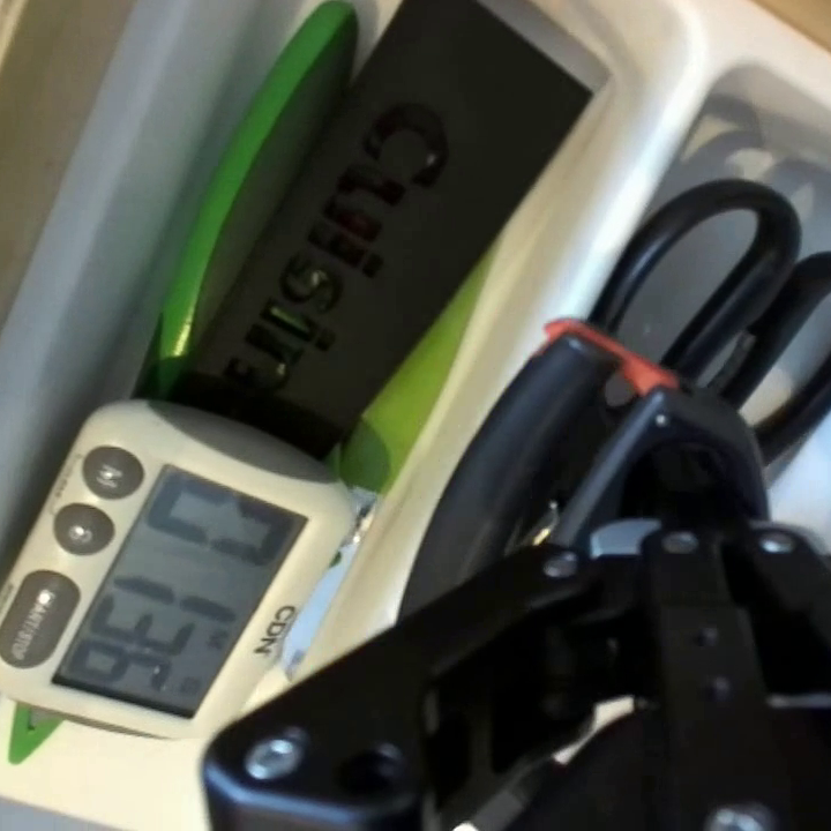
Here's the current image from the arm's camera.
The white timer — how wide is it in reality (mm)? 60 mm
What's the distance to the white timer from the camera position (mm)? 190 mm
